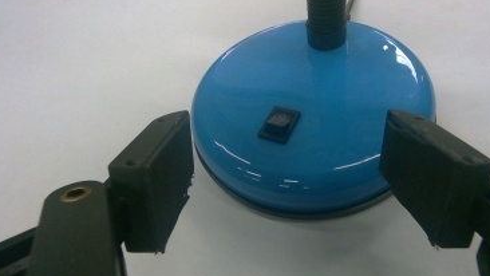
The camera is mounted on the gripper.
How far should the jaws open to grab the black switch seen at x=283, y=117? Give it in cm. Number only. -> 1.4
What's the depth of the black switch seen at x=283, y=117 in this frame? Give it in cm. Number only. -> 14.9
